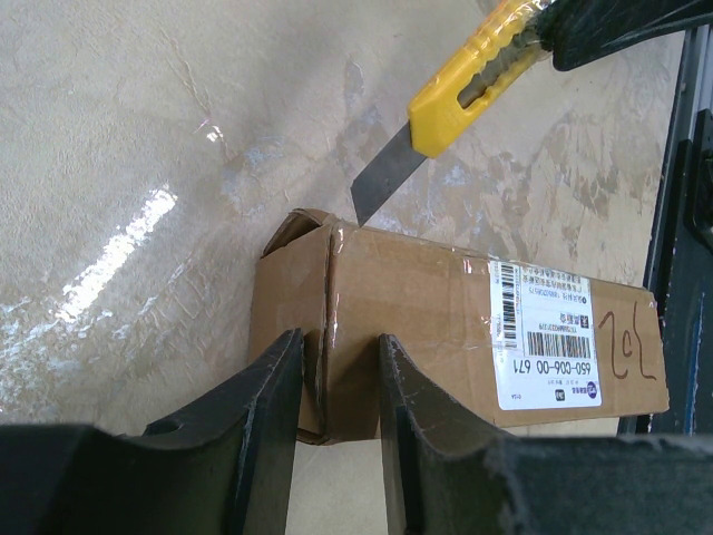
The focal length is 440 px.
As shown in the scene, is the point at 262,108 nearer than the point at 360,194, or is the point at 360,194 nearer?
the point at 360,194

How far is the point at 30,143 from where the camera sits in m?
0.160

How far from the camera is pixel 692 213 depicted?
1.570 ft

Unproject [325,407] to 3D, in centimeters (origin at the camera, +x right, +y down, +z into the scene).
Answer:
(-1.1, 4.1, 13.1)

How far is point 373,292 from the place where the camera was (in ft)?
0.489

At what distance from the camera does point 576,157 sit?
0.379 meters

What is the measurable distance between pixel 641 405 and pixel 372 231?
0.187 meters

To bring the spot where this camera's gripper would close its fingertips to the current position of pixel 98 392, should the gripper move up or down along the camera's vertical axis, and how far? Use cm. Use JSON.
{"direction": "down", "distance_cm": 2.1}

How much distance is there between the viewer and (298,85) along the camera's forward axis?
0.229 meters

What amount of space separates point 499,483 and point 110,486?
0.033 m

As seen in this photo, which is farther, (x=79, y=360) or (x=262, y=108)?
(x=262, y=108)

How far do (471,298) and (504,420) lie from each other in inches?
2.01

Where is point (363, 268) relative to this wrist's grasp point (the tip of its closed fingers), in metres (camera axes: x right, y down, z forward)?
(0.008, -0.025, 0.000)

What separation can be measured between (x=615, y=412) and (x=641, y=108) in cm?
40.2

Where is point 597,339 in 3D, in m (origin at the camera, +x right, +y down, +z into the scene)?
(0.119, 0.035, 0.219)

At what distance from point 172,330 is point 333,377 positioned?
8.2 centimetres

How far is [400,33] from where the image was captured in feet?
0.915

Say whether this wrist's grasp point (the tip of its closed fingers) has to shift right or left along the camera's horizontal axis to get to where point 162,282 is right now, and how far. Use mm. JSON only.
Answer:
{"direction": "left", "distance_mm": 75}

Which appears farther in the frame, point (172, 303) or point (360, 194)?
point (172, 303)

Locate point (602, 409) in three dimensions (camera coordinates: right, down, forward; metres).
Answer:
(0.117, 0.068, 0.211)

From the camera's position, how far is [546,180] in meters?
0.347

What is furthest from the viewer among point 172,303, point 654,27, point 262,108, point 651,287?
point 651,287

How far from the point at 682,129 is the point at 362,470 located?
0.572 metres

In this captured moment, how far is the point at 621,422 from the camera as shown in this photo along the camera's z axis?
361 millimetres

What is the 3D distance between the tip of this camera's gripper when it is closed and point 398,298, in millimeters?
26

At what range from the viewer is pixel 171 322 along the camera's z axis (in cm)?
17.7

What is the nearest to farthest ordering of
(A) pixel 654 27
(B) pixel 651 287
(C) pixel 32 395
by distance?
(A) pixel 654 27 < (C) pixel 32 395 < (B) pixel 651 287
